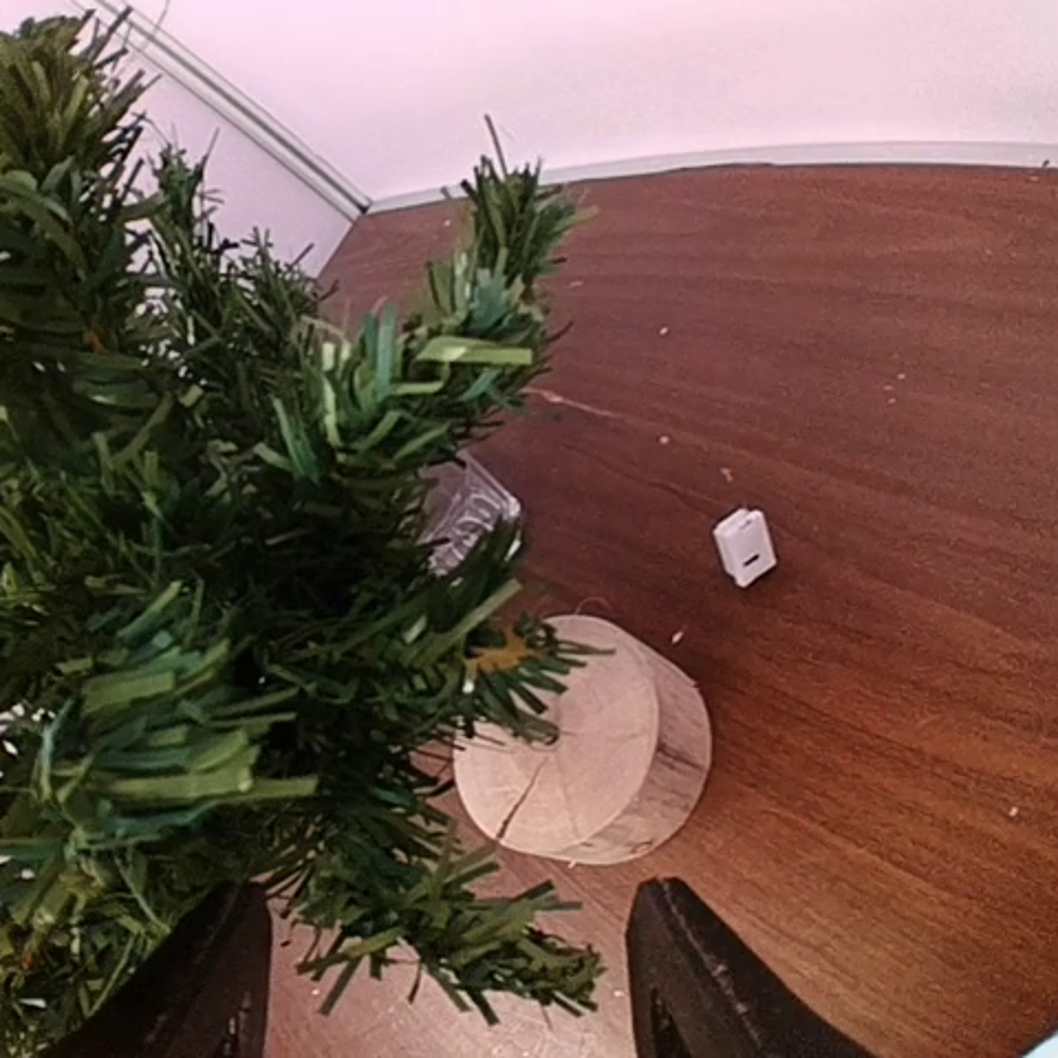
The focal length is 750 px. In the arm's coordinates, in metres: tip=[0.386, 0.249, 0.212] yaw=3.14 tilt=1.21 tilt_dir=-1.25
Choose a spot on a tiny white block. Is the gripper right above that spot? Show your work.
Tiny white block: pixel (741, 538)
Spot straight below the gripper: (820, 946)
Offset right in the picture: about 0.013 m (measured in the arm's xy plane; from this camera angle, the point appears left of the landing spot)
Offset up in the picture: about 0.157 m
Picture right, in the arm's axes = (cos(yaw), sin(yaw)) = (cos(3.14), sin(3.14)) = (-1.000, 0.002)
Picture up, in the arm's axes = (-sin(yaw), cos(yaw)) = (-0.002, -1.000)
Move = offset right * picture right + offset up * picture up = 0.013 * (-1.000, 0.002) + 0.157 * (-0.002, -1.000) = (-0.013, -0.157) m
Target = tip + move = (0.386, 0.249) + (-0.013, -0.157) = (0.373, 0.092) m
Length of the move = sqrt((-0.013)^2 + (-0.157)^2) = 0.158 m
Lined up (within 0.02 m)? 0.158 >= 0.02, so no
